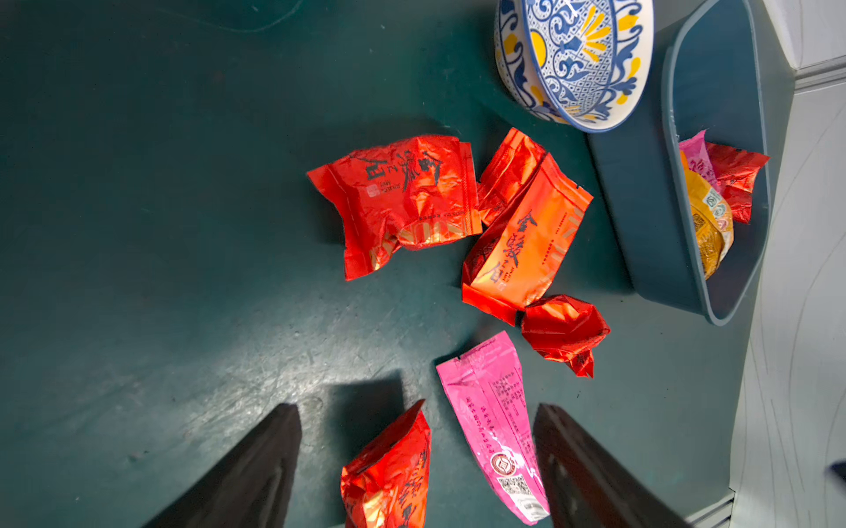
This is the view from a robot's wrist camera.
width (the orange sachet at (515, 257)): 0.054 m.
